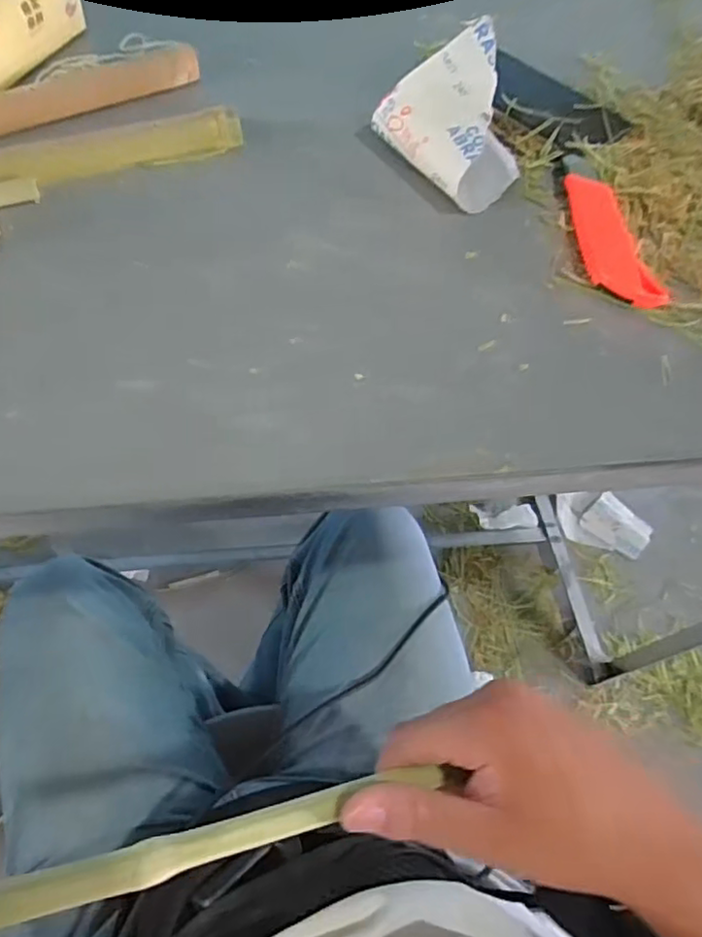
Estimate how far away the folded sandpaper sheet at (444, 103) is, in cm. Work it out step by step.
Opposite edges: (491, 18), (380, 137)
Real size ≈ 11.3 cm
Size in pixels = √((491 − 380)² + (137 − 18)²) = 163 px
Focal length ≈ 610 px
Depth = focal length × real size / size in pixels = 610 × 11.3 / 163 = 42.3 cm
